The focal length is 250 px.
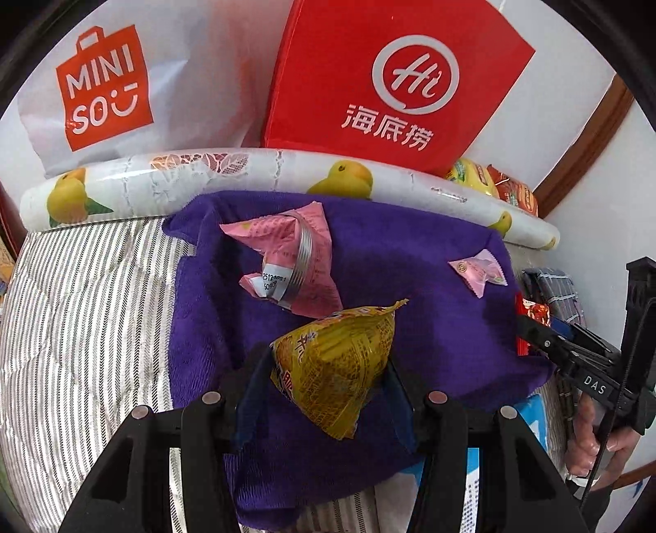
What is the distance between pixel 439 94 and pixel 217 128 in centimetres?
20.4

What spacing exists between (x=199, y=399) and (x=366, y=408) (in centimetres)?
12.3

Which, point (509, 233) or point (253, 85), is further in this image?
point (509, 233)

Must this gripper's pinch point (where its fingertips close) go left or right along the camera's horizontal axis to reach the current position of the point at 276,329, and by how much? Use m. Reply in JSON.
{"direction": "left", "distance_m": 0.032}

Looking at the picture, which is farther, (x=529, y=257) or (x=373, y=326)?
(x=529, y=257)

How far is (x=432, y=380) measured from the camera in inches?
7.32

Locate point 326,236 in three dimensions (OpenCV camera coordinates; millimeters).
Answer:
(2, -33, 171)

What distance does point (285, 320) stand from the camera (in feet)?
0.57

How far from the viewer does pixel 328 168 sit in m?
0.18

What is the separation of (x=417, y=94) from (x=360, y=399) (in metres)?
0.24

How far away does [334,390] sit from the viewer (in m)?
0.09

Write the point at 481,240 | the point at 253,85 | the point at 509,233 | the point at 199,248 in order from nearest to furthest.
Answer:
the point at 199,248, the point at 253,85, the point at 481,240, the point at 509,233

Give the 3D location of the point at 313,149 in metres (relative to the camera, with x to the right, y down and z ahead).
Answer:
(-0.010, -0.133, 0.220)

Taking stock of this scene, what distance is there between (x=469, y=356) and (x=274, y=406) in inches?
7.26

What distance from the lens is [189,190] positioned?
0.16 m

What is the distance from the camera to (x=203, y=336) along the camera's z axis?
124 mm

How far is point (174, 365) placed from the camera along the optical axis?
0.11 m

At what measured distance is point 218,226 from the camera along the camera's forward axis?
0.510 ft

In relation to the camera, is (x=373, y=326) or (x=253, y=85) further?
(x=253, y=85)

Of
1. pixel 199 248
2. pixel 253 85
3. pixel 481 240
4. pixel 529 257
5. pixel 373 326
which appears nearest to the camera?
pixel 373 326

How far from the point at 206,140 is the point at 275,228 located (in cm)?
11.7

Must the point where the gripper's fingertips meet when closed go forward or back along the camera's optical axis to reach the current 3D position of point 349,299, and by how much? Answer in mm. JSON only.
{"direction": "forward", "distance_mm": 71}

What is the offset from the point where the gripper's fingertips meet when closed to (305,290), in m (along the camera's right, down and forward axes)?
(-0.011, -0.032, 0.023)

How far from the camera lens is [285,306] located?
16.2 centimetres

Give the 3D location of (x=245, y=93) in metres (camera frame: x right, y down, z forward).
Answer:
(-0.071, -0.175, 0.172)

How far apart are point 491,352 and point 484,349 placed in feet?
0.04

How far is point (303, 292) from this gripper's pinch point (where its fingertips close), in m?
0.04
